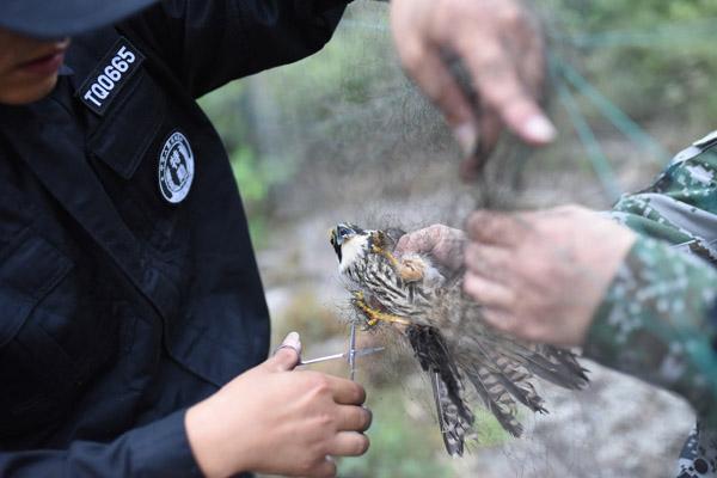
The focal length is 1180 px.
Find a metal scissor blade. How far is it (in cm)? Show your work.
Pixel: (342, 355)
Opposite edges: (299, 363), (384, 348)
Size in the image = sqrt((384 - 299)^2 + (363 - 348)^2) = 86 px
True size: about 8.2 cm
Distance from the camera = focal length * true size / size in the image = 1180 * 8.2 / 86 = 112.5 cm
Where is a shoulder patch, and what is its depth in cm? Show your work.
Pixel: (110, 75)
Opposite edges: (87, 106), (133, 46)
Size in the image = sqrt((133 - 87)^2 + (106 - 46)^2) = 76 px
True size: about 7.0 cm
Distance from the camera = focal length * true size / size in the image = 1180 * 7.0 / 76 = 108.7 cm
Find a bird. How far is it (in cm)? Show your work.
Pixel: (446, 335)
Opposite edges: (329, 232), (546, 411)
Size in the image = sqrt((546 - 329)^2 + (411 - 232)^2) = 281 px
True size: about 25.1 cm
Distance from the camera = focal length * true size / size in the image = 1180 * 25.1 / 281 = 105.4 cm
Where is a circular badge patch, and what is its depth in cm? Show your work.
Pixel: (176, 167)
Opposite edges: (173, 203), (177, 132)
Size in the image = sqrt((177 - 173)^2 + (203 - 132)^2) = 71 px
True size: about 6.9 cm
Distance from the camera = focal length * true size / size in the image = 1180 * 6.9 / 71 = 114.7 cm
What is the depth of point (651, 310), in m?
0.83
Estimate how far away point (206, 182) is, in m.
1.19
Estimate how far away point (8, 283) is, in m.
0.99
